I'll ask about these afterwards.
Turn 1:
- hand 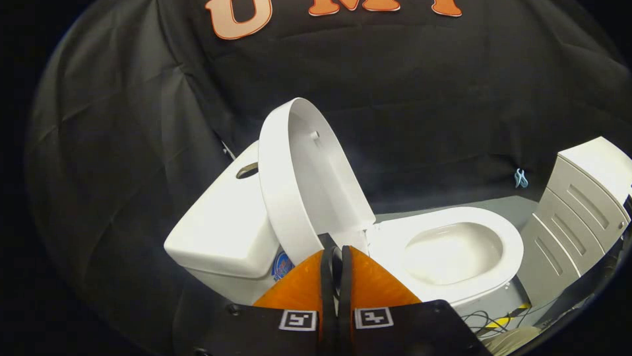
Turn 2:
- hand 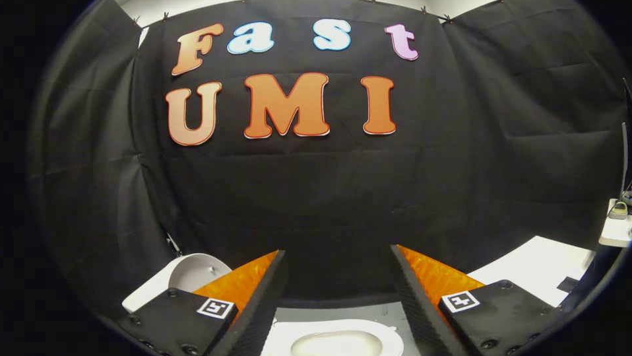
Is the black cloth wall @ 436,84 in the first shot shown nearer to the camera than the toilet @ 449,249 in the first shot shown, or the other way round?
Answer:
Looks like the toilet.
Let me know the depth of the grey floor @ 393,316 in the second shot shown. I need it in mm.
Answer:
Somewhere near 1011 millimeters.
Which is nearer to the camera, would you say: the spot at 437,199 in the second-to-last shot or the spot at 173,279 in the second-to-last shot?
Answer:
The closer one is the spot at 173,279 in the second-to-last shot.
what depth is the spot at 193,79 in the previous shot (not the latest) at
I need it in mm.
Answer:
The spot at 193,79 in the previous shot (not the latest) sits about 810 millimeters away.
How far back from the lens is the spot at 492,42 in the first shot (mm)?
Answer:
Depth: 572 millimeters.
